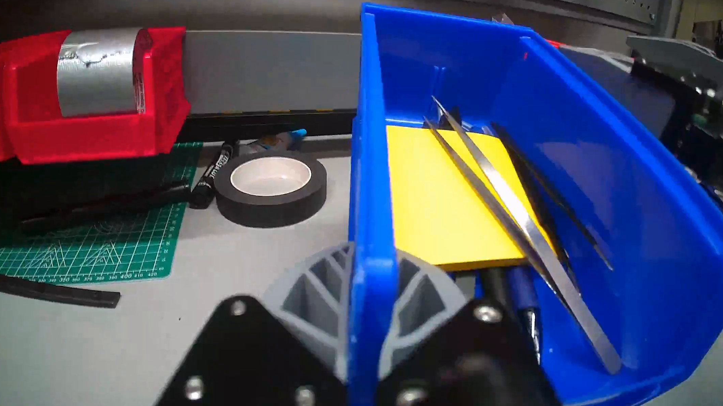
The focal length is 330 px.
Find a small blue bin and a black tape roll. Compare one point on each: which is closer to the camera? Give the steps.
Small blue bin: at (677, 283), depth: about 9.1 cm
Black tape roll: at (245, 208), depth: about 28.2 cm
Depths: 9.1 < 28.2
Closer to the camera: small blue bin
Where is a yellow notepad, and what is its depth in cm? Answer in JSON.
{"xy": [441, 222], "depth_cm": 14.4}
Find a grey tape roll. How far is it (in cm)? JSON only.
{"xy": [98, 61], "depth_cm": 17.9}
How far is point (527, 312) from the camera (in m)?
0.126
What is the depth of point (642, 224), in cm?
10.9
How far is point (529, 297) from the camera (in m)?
0.131
